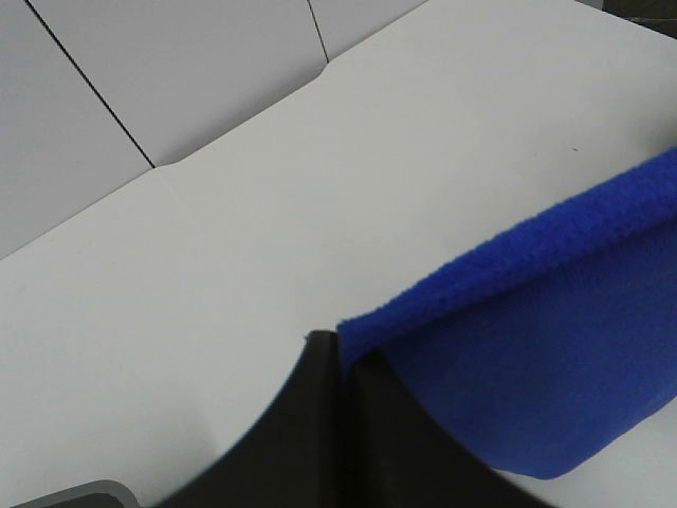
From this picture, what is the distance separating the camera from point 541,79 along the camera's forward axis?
855mm

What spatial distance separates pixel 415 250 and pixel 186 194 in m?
0.431

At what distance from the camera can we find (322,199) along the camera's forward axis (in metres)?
0.823

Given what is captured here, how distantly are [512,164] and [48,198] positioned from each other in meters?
0.755

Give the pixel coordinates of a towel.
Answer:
[550, 349]

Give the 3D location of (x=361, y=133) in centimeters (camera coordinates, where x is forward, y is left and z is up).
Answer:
(89.2, -4.2, 16.6)

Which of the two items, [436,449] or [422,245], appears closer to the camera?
[436,449]

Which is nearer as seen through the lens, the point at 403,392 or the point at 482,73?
the point at 403,392

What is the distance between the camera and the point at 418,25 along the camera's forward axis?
1043mm

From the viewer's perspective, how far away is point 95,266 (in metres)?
0.864

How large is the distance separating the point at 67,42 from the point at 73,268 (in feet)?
1.169

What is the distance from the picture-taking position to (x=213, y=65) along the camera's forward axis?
2.997 ft

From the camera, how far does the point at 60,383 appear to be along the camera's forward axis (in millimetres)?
738

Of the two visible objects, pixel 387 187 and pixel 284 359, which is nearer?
pixel 284 359

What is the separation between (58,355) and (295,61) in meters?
0.649

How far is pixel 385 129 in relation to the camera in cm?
88.4

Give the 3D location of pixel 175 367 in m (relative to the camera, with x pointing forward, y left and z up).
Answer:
(0.703, 0.216, -0.183)

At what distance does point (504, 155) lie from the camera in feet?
2.555
